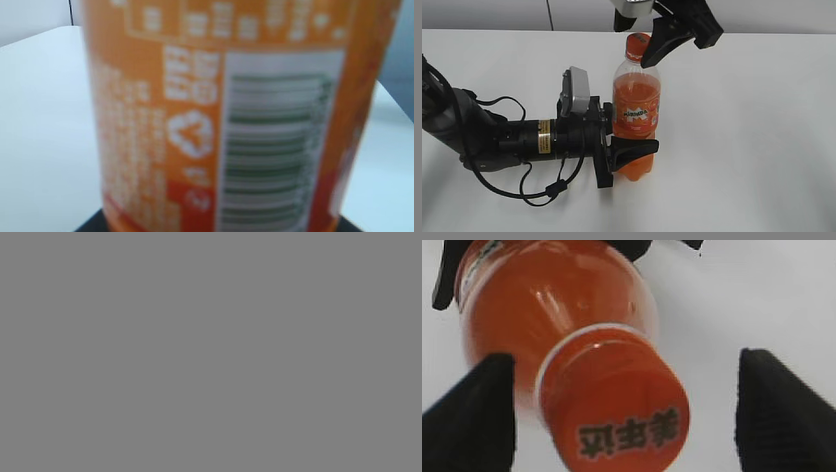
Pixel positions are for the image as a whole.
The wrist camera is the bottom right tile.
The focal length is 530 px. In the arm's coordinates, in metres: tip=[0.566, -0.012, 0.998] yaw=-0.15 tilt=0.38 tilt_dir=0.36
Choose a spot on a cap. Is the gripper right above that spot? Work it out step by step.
Cap: at (623, 434)
Spot straight below the gripper: (630, 393)
Error right in the image: about -0.006 m
Error up in the image: about -0.003 m
Image right, in the arm's axes = (cos(yaw), sin(yaw)) = (cos(-0.15), sin(-0.15)) = (0.989, -0.149)
Image up, in the arm's axes = (-sin(yaw), cos(yaw)) = (0.149, 0.989)
Move = error right * image right + error up * image up = -0.006 * (0.989, -0.149) + (-0.003) * (0.149, 0.989) = (-0.006, -0.002) m
New position = tip + move = (0.566, -0.012) + (-0.006, -0.002) = (0.560, -0.014) m
Length of the move = sqrt((-0.006)^2 + (-0.002)^2) = 0.006 m
Lined up (within 0.02 m)? 0.006 < 0.02, so yes
